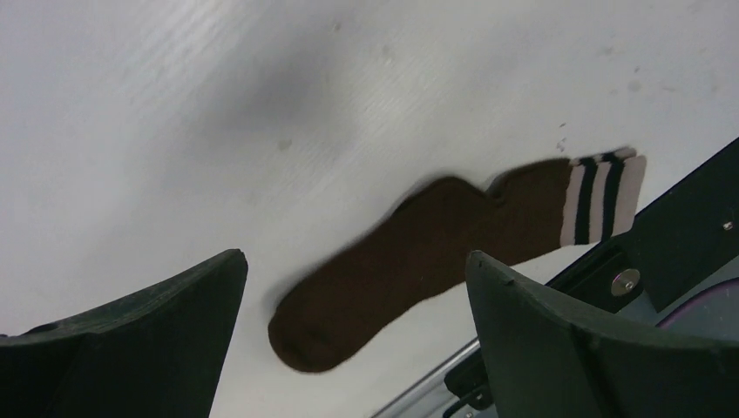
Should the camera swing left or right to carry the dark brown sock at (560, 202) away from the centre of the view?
Left.
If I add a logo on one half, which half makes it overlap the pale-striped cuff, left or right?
Right.
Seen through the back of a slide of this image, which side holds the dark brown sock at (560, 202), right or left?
Left.
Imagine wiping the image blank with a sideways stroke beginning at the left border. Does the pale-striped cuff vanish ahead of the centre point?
No.
